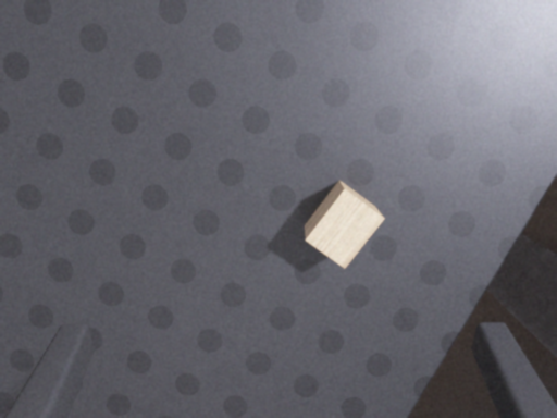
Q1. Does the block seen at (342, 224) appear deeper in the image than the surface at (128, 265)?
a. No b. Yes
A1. a

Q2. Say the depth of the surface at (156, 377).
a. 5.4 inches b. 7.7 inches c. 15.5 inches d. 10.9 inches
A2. c

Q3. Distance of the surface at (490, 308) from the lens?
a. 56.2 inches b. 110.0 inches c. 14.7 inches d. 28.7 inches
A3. d

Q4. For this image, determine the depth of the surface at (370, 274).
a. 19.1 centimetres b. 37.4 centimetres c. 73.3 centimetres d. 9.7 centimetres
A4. b

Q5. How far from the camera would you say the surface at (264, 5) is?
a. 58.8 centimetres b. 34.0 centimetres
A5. b

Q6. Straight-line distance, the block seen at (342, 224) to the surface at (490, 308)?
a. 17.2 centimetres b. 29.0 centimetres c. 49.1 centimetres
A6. c

